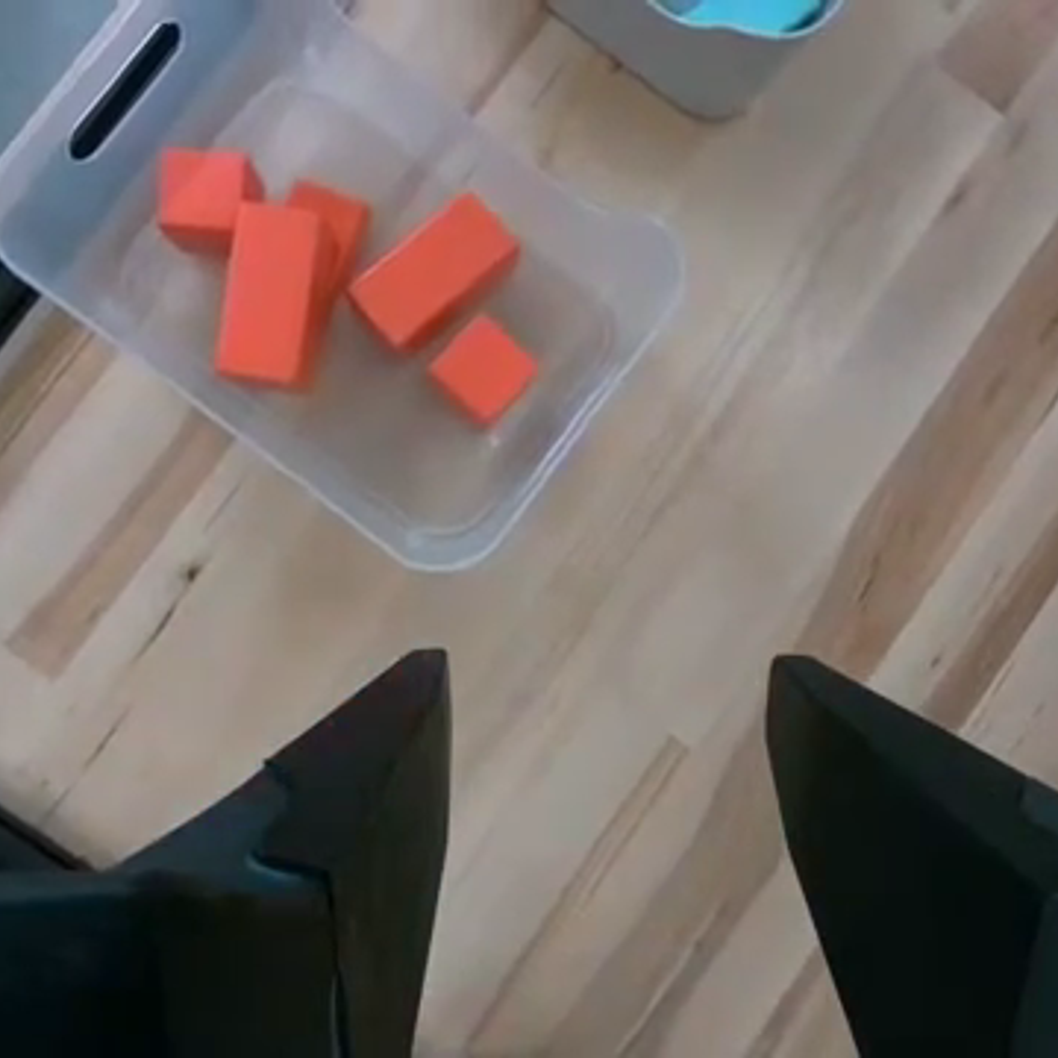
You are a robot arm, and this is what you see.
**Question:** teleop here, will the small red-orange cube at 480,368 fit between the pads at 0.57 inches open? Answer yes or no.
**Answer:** no

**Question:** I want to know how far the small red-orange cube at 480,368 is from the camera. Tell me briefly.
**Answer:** In this image, the depth of the small red-orange cube at 480,368 is roughly 35.4 centimetres.

